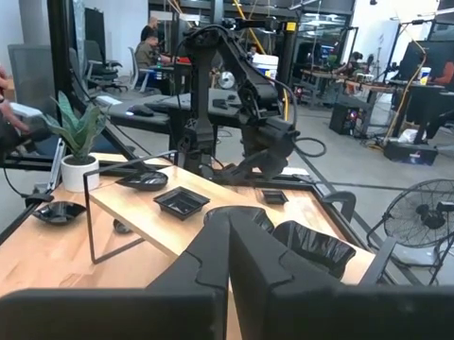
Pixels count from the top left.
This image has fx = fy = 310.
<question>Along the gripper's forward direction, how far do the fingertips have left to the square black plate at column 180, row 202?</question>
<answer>31.5 centimetres</answer>
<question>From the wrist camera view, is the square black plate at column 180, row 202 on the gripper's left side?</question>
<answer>yes</answer>
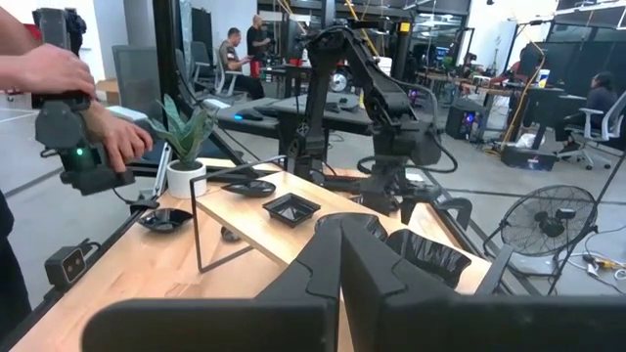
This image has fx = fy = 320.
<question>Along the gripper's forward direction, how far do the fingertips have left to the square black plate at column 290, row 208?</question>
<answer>31.8 centimetres</answer>
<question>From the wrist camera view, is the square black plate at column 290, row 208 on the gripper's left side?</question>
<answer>yes</answer>
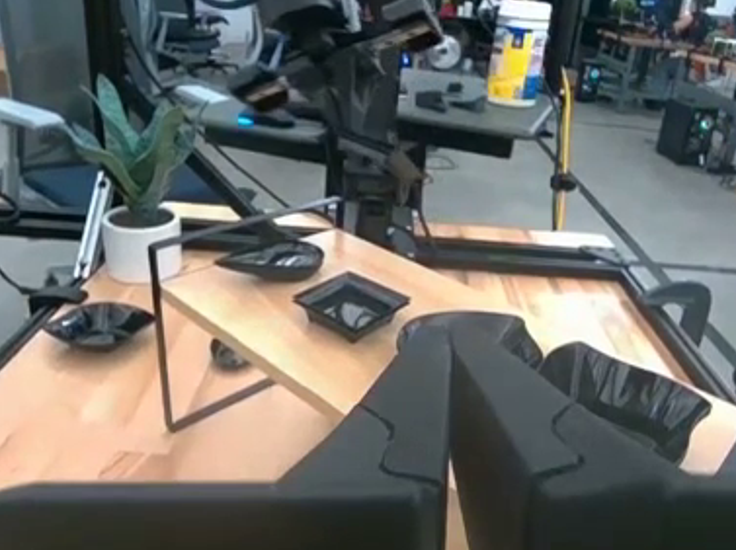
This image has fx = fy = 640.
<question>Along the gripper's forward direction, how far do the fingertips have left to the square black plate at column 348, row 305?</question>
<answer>31.5 centimetres</answer>
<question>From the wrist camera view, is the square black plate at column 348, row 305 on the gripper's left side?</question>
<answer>yes</answer>
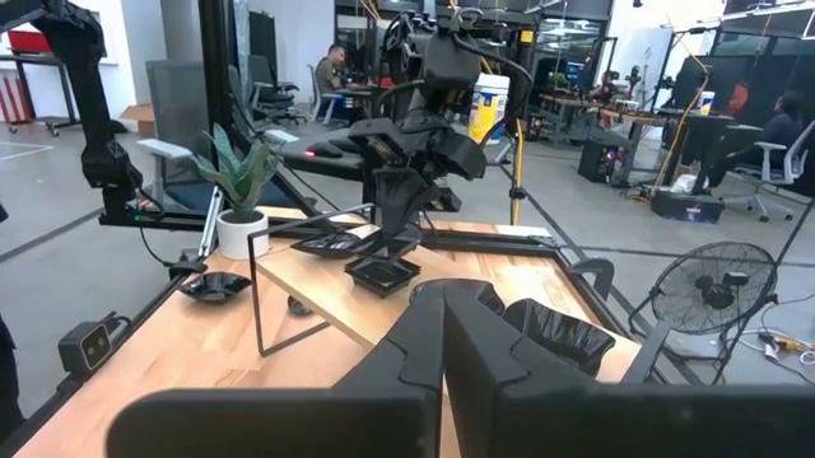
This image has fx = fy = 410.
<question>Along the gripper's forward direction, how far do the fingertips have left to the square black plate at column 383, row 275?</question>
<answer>31.0 centimetres</answer>
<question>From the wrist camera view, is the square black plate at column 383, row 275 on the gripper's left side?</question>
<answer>yes</answer>
